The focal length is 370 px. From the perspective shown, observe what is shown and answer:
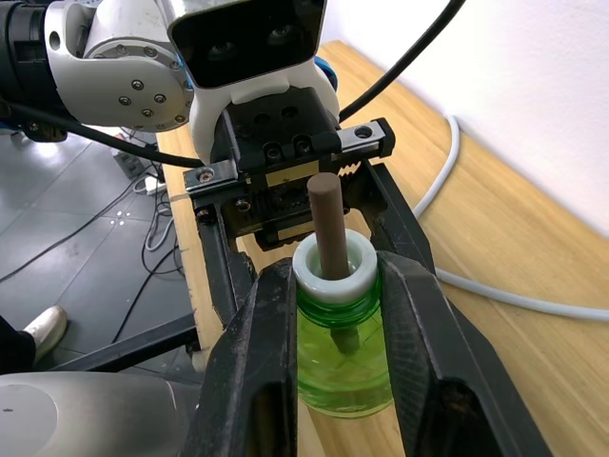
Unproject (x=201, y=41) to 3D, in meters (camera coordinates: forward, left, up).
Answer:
(0.108, 0.030, 0.054)

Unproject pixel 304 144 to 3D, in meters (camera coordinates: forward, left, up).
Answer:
(0.131, 0.000, 0.029)

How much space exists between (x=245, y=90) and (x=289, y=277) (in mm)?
90

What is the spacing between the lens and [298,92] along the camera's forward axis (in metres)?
0.148

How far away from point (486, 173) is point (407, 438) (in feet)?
1.221

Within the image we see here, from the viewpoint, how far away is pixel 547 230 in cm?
33.3

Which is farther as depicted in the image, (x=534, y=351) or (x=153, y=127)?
(x=534, y=351)

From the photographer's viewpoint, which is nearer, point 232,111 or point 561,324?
point 232,111

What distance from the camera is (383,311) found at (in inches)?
3.54

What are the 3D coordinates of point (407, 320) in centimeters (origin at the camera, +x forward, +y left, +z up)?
(7.0, -2.0, -1.8)

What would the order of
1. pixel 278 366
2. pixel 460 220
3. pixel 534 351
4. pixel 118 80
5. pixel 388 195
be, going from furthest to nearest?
1. pixel 460 220
2. pixel 534 351
3. pixel 118 80
4. pixel 388 195
5. pixel 278 366

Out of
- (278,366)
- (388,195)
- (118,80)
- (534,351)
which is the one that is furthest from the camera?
(534,351)

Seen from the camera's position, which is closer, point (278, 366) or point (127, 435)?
point (278, 366)

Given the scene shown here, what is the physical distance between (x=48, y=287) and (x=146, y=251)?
30.5 cm

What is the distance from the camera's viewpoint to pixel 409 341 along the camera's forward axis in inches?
2.68

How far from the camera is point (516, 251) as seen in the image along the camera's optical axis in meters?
0.322

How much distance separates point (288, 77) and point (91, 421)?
0.935 ft

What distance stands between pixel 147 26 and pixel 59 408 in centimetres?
26.3

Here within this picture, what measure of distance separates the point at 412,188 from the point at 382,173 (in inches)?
10.21

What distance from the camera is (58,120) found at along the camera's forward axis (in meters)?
0.196

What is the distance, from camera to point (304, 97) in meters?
0.147

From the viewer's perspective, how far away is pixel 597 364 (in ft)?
0.853

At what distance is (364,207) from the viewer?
0.155 meters
